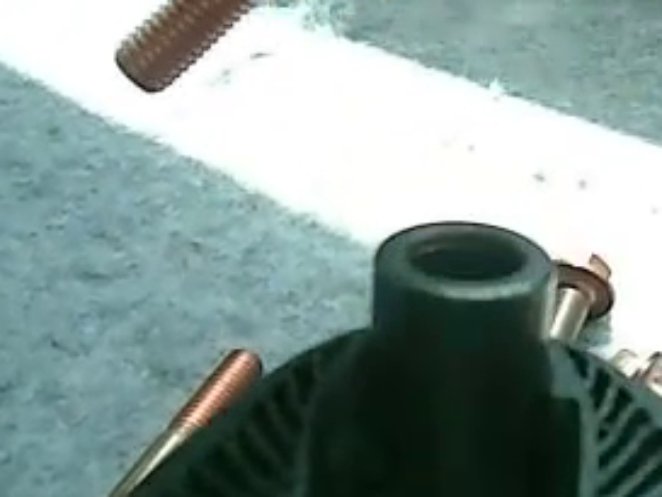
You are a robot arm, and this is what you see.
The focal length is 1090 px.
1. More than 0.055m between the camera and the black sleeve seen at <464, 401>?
Yes
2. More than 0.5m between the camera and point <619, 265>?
No
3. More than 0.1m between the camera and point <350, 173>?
Yes
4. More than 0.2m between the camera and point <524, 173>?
Yes
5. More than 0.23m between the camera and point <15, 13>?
Yes
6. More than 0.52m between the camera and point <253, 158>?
No
